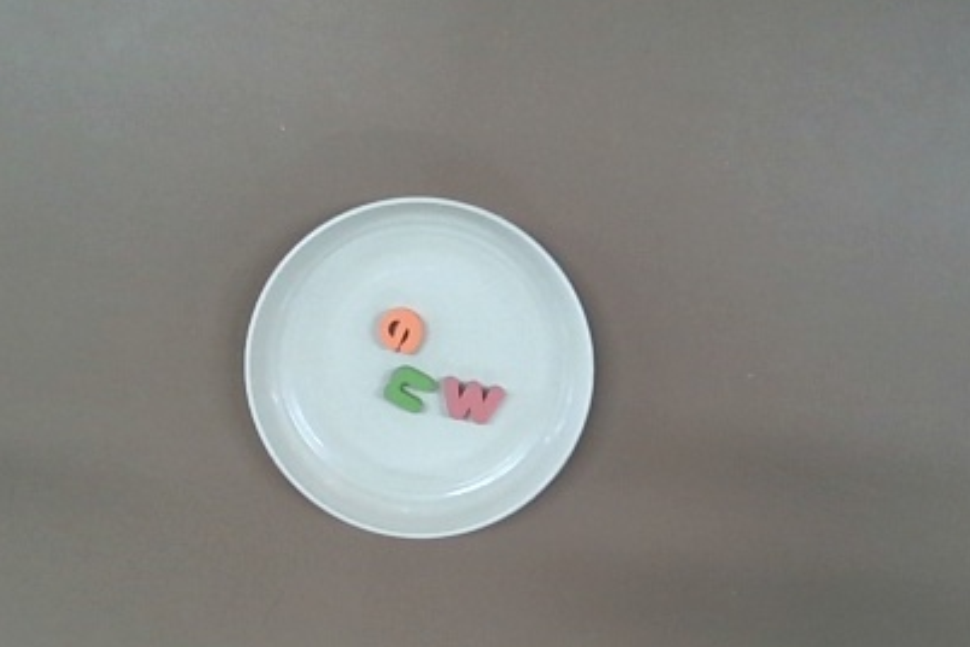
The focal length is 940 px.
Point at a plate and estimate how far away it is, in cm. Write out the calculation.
Location: (406, 459)
Edges: (247, 368), (592, 368)
Span in the image = 592 - 247 = 345 px
Actual span: about 19.8 cm
Distance from the camera = focal length * actual span / span in the image = 940 * 19.8 / 345 = 53.9 cm
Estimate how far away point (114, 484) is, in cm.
57.9
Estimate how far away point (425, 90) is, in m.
0.522
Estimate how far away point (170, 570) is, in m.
0.592
